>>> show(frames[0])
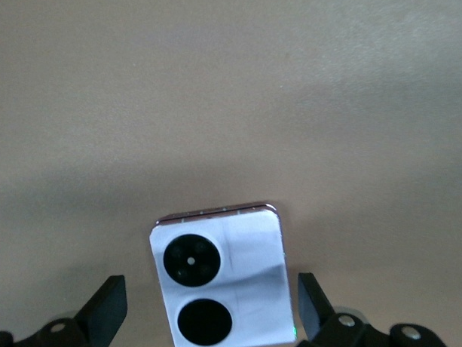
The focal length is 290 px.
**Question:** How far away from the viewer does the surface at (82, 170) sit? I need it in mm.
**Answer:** 172 mm

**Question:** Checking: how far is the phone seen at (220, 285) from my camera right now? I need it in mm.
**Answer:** 162 mm

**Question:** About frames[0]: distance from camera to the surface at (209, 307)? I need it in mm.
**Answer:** 164 mm

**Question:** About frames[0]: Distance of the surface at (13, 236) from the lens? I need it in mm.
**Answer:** 180 mm

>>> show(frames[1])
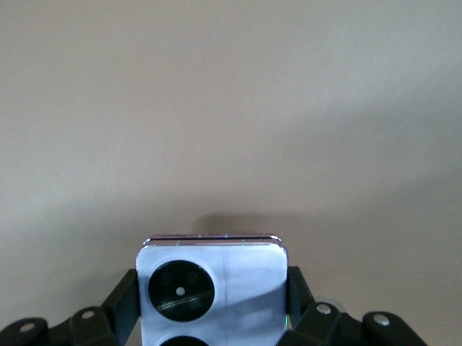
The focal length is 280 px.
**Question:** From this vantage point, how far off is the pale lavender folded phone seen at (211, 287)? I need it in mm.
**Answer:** 132 mm

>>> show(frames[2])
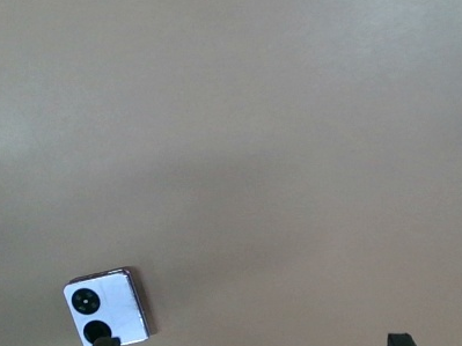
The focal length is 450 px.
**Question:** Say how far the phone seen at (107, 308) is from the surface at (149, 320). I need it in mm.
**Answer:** 50 mm

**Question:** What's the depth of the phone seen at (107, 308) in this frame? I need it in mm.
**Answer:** 507 mm

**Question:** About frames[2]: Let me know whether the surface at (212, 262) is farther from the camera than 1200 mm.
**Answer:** No

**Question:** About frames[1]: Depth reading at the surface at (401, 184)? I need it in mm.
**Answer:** 183 mm

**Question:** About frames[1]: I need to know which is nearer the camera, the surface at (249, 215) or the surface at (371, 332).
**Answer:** The surface at (371, 332)

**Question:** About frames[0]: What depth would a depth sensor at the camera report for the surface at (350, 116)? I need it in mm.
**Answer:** 160 mm

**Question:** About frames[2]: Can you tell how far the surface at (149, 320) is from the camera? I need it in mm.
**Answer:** 522 mm

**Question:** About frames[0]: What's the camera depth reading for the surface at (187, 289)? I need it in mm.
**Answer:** 163 mm

